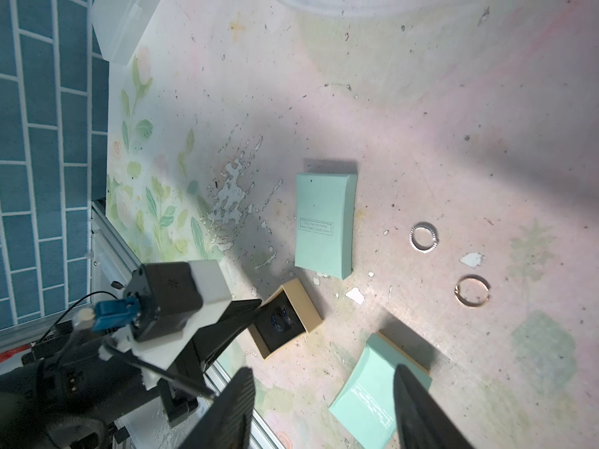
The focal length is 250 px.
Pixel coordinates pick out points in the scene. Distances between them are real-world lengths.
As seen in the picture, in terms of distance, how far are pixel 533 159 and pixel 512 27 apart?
70 millimetres

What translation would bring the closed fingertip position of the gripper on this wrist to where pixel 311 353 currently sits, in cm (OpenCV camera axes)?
(0.6, 7.1, 16.4)

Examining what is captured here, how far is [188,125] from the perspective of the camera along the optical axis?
33.1cm

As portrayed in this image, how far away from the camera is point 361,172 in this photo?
7.97 inches

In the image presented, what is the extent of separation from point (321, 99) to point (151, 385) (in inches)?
9.19

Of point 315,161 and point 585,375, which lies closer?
point 585,375

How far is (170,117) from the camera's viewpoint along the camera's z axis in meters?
0.35

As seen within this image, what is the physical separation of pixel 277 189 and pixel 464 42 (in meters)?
0.18

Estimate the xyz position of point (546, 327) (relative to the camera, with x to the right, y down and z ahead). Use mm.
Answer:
(151, 58, 142)

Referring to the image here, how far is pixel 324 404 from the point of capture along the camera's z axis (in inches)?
10.05

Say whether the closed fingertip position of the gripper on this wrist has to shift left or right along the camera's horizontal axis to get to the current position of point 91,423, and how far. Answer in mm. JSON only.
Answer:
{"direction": "left", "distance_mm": 133}

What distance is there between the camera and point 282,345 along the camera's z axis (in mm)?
256

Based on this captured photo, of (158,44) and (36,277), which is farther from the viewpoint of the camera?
(36,277)

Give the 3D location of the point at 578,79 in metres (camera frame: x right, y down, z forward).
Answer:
(0.146, -0.071, 0.125)

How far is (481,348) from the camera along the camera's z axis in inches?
6.48

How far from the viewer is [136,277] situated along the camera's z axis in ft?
0.44

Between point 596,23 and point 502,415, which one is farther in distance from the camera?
point 502,415

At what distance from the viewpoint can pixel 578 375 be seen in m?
0.14

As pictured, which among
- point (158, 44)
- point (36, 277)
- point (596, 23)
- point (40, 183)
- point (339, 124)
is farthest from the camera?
point (36, 277)

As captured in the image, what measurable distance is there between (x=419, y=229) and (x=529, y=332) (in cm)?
8.9

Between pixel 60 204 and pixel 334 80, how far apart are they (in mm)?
586

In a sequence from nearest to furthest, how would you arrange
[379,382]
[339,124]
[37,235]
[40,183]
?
[379,382] → [339,124] → [40,183] → [37,235]

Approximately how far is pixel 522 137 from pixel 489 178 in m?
0.03

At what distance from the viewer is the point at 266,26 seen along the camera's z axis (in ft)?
0.79

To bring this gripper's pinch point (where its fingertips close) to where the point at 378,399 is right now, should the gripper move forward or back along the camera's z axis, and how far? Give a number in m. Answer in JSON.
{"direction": "forward", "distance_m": 0.091}

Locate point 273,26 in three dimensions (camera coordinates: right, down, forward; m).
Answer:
(-0.023, -0.166, 0.235)

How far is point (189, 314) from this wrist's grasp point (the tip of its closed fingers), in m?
0.08
